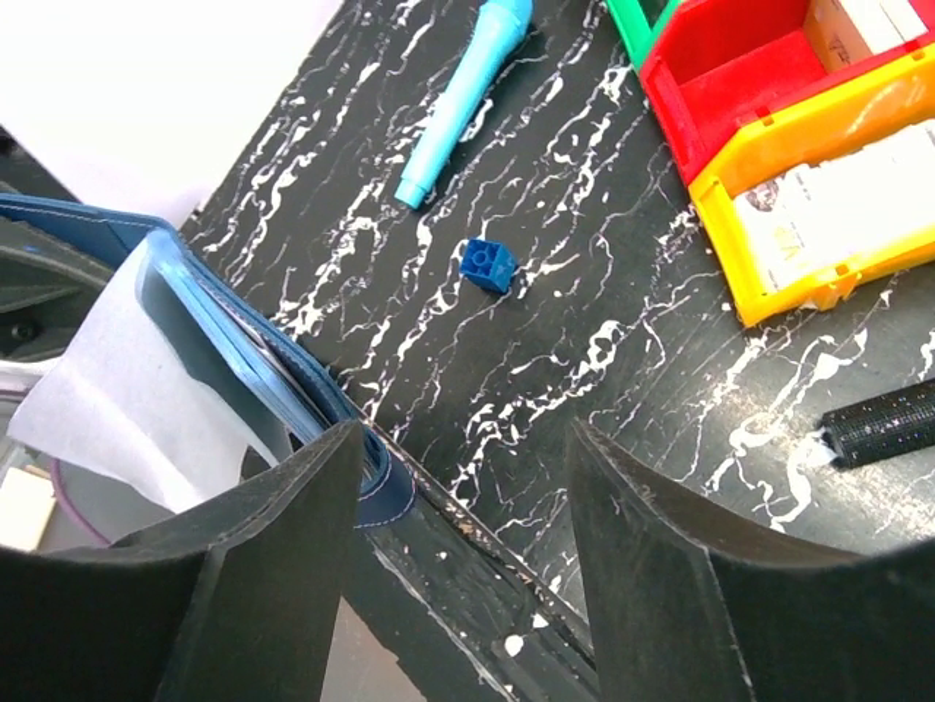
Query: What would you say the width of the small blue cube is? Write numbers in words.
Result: Forty-seven millimetres
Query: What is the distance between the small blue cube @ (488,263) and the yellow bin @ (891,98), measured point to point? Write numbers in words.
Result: Three hundred three millimetres
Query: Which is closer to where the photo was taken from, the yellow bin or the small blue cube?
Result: The yellow bin
